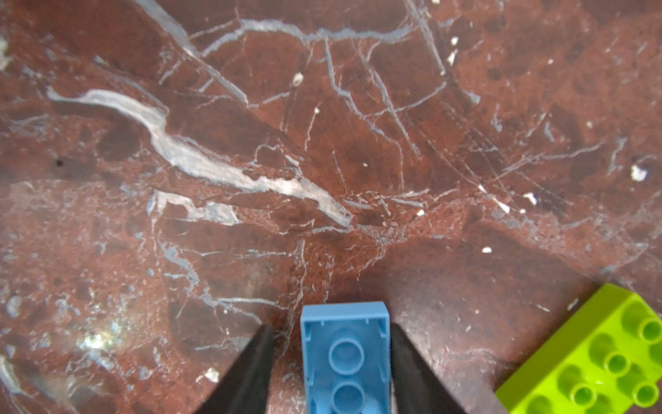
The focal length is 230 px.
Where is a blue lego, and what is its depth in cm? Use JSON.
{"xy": [345, 331], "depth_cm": 8.6}
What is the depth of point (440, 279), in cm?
9.5
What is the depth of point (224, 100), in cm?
9.0
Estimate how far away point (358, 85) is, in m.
0.09
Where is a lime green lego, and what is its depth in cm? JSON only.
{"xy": [594, 371], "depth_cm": 8.8}
